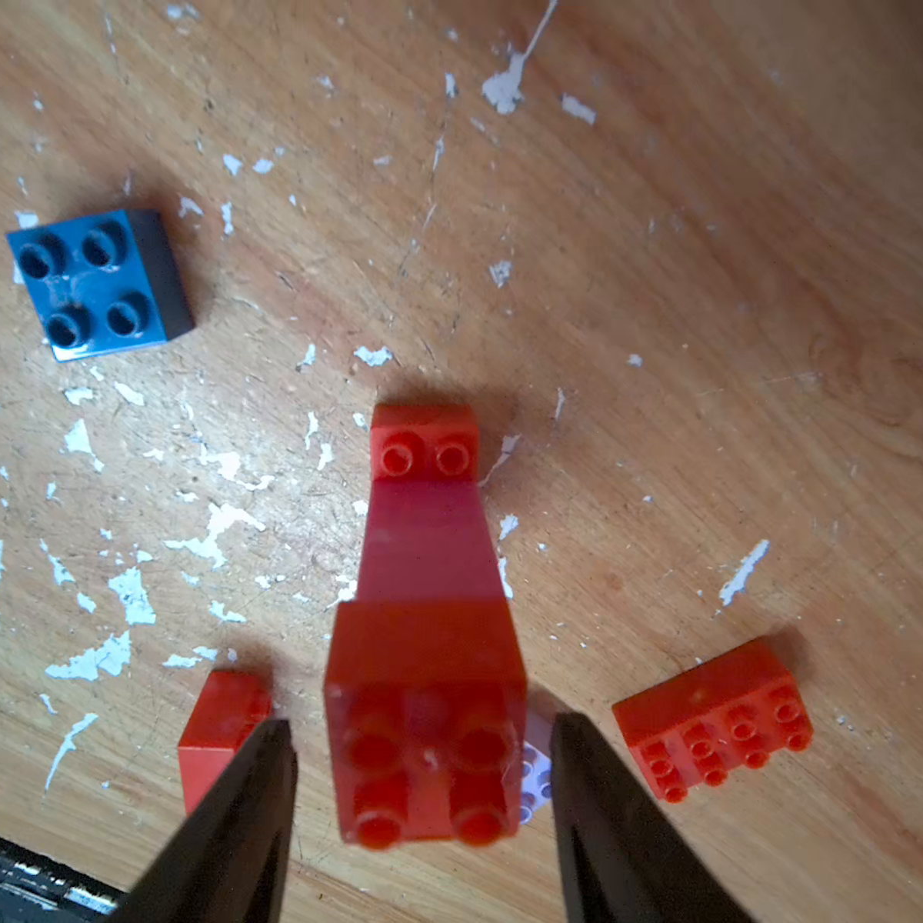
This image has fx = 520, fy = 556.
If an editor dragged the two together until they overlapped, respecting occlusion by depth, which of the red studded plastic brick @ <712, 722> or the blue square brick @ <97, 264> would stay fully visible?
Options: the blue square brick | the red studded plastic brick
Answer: the blue square brick
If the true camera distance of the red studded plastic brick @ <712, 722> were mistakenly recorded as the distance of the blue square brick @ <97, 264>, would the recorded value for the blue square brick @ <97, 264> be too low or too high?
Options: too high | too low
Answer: too high
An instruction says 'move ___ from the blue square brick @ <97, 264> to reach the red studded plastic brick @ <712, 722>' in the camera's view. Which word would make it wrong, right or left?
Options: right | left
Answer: left
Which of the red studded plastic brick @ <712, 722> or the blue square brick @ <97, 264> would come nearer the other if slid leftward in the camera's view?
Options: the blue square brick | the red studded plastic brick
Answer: the red studded plastic brick
